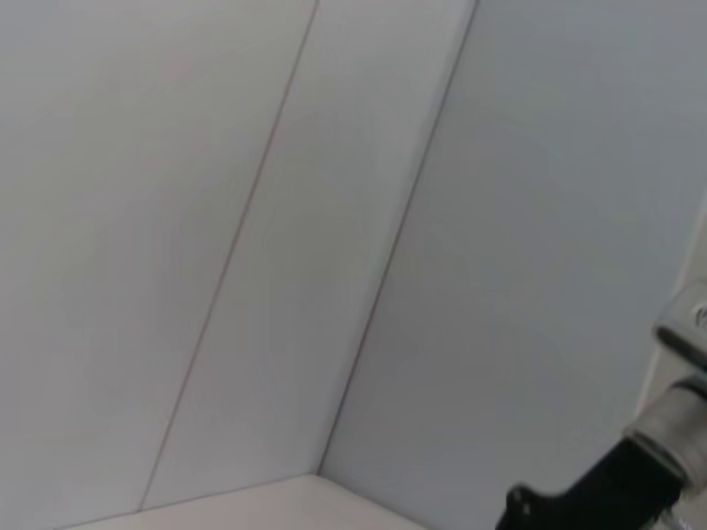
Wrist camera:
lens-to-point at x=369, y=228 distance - 917mm
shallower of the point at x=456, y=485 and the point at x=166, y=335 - the point at x=166, y=335
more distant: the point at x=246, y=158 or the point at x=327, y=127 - the point at x=327, y=127
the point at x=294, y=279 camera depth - 791mm
